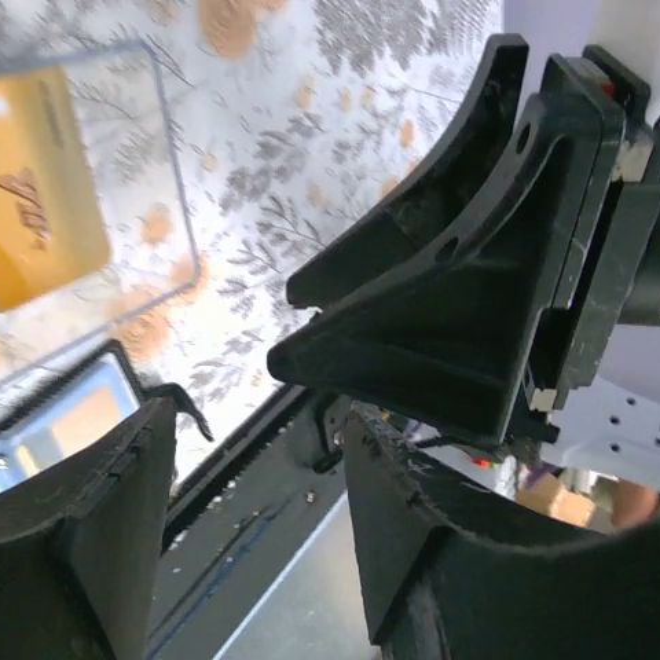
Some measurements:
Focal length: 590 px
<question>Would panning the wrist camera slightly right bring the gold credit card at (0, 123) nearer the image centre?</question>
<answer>no</answer>
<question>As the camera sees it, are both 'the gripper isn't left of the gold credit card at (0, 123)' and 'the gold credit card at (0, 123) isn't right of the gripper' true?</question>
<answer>yes</answer>
